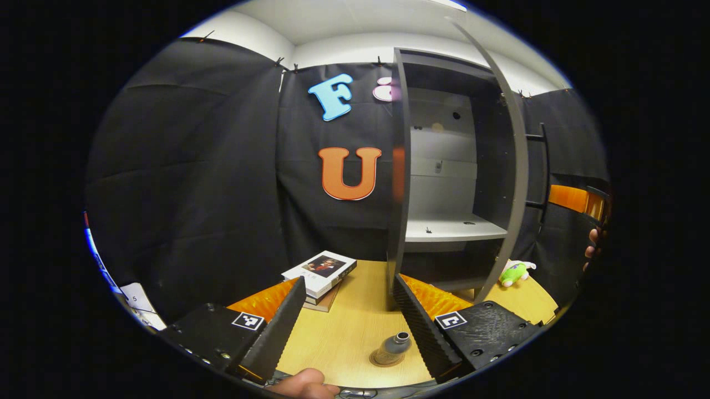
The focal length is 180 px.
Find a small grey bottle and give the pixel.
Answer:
(395, 343)

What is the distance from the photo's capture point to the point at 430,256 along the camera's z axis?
617 millimetres

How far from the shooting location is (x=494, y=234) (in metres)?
0.365

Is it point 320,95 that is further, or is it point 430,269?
point 320,95

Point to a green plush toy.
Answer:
(516, 272)

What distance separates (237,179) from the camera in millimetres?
654

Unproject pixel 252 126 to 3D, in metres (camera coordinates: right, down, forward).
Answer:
(-0.470, -0.402, 0.668)

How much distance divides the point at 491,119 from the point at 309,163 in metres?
0.834

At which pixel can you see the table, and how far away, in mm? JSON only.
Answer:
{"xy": [344, 332], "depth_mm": 369}

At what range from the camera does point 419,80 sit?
458 mm

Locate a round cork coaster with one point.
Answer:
(383, 361)

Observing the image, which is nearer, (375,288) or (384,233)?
(375,288)

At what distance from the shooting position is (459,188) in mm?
601

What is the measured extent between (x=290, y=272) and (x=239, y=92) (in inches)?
35.70

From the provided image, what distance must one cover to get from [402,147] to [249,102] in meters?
0.764

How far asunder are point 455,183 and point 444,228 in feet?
0.869

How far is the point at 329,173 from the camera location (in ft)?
2.772

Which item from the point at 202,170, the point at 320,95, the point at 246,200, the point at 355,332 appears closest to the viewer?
the point at 355,332

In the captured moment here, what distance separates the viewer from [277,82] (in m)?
0.710

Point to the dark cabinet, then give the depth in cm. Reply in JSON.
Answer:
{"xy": [444, 166], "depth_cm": 59.8}

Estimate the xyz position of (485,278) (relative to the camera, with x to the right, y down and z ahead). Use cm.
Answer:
(43.5, 28.5, 40.5)

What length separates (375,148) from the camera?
0.804m
